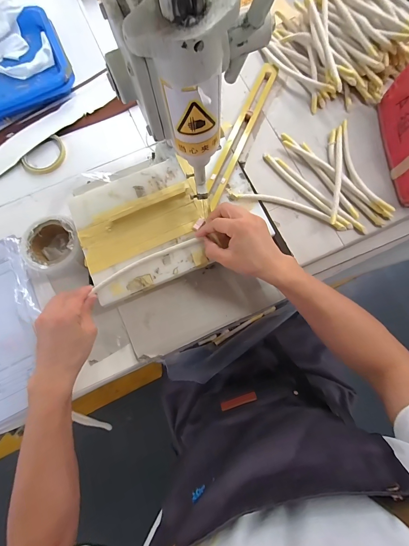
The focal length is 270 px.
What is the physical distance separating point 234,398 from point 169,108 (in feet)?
1.59

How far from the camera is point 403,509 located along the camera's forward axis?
21.4 cm

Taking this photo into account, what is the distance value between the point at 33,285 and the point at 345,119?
616 millimetres

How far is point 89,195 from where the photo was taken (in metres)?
0.47

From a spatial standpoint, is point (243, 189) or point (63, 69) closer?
point (243, 189)

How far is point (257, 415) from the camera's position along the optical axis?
41.3 centimetres

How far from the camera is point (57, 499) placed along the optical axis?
34.0 cm

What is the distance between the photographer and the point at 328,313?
38.4 cm

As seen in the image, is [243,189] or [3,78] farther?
[3,78]

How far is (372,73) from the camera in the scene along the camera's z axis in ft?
1.49

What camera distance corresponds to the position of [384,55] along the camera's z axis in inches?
17.23

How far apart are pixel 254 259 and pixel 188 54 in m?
0.25

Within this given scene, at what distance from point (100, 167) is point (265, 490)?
579mm

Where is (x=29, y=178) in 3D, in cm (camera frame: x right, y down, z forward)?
(-35.0, -18.9, 54.2)

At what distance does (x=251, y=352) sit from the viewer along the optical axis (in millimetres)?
651

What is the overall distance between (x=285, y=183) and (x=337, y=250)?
0.455 feet

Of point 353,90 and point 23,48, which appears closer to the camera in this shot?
point 353,90

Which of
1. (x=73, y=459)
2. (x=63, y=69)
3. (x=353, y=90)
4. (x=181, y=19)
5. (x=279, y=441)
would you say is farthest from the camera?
(x=63, y=69)

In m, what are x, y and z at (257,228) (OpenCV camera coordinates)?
(0.075, -0.063, 0.385)

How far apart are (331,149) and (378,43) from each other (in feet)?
0.57

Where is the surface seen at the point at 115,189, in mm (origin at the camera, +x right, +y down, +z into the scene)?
(-154, -144, 468)

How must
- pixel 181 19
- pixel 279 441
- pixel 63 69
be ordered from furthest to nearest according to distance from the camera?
pixel 63 69, pixel 279 441, pixel 181 19

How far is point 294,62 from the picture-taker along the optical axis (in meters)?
0.49
